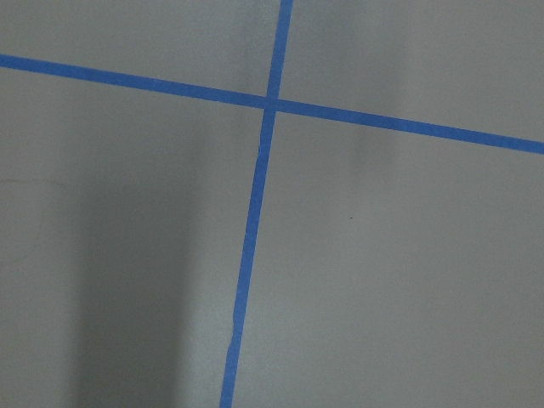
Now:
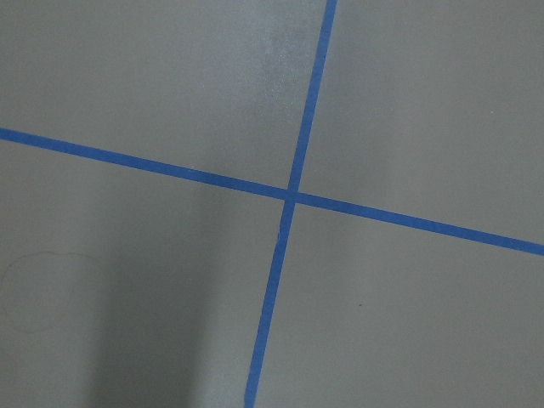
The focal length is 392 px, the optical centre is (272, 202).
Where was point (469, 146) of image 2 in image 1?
[472, 36]
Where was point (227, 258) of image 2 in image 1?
[204, 176]
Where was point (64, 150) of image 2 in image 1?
[14, 66]
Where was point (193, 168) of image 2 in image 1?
[159, 79]
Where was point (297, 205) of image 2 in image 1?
[278, 113]
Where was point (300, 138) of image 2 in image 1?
[278, 37]
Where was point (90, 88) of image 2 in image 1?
out of view
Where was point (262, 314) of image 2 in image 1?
[246, 234]
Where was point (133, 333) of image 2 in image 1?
[110, 260]
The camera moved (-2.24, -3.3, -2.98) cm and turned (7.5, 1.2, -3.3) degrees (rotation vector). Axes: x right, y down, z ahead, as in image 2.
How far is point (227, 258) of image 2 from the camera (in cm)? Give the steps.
Same point in image 1: (204, 176)
Lens distortion: small
Without the rotation = (204, 176) rotated by (-7.5, -1.2, 3.3) degrees = (196, 223)
Parallax in y = 223 - 258 = -35 px
Pixels from centre = 223 - 202 = 21 px
Depth = (focal length * move down - pixels from centre * move ahead) / parallax = (392 * (-3.3) - 21 * (-2.98)) / (-35) = (-1293.6 - (-62.58)) / (-35) = -1231.02 / (-35) = 35.2 cm
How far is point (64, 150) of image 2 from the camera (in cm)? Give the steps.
Same point in image 1: (14, 66)
Lens distortion: small
Without the rotation = (14, 66) rotated by (-7.5, -1.2, 3.3) degrees = (19, 106)
Parallax in x = 19 - 64 = -45 px
Pixels from centre = 19 - 272 = -253 px
Depth = (focal length * move right - pixels from centre * move ahead) / parallax = (392 * (-2.24) - (-253) * (-2.98)) / (-45) = (-878.08 - 753.94) / (-45) = -1632.02 / (-45) = 36.3 cm
